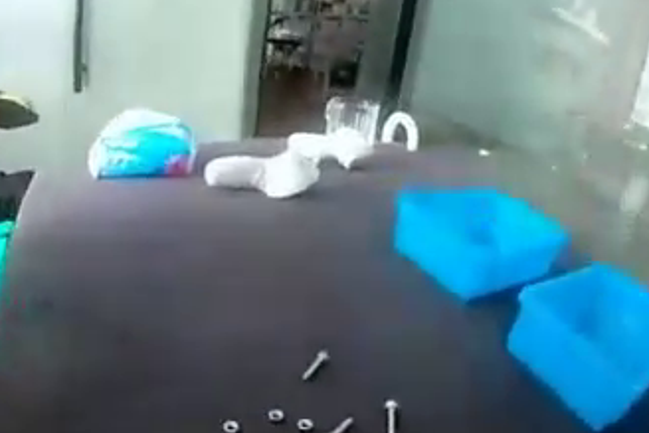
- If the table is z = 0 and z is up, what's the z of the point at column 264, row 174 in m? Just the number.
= 0.019
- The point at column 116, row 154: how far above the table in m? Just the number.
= 0.031
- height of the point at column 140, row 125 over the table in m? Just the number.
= 0.064
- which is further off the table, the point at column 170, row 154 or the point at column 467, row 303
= point at column 170, row 154
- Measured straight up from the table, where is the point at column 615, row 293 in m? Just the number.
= 0.033
